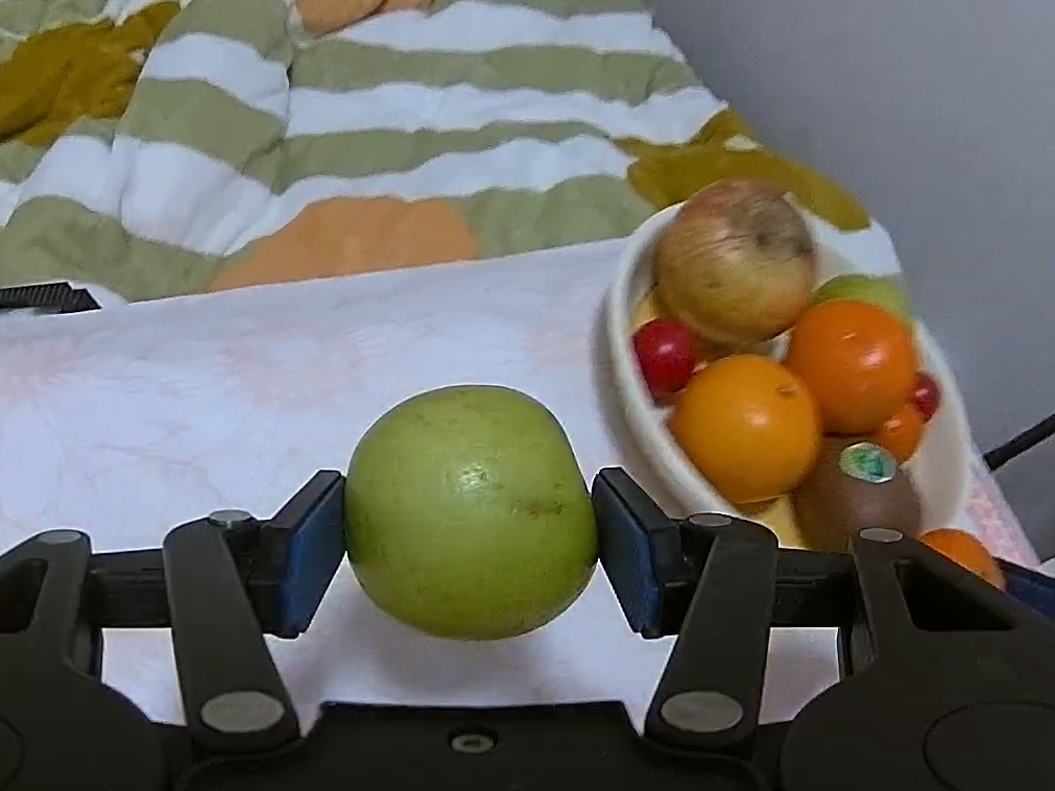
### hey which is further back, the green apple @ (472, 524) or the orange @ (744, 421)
orange

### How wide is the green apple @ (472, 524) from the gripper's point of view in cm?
4.7

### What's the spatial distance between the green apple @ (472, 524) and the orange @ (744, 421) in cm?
16.8

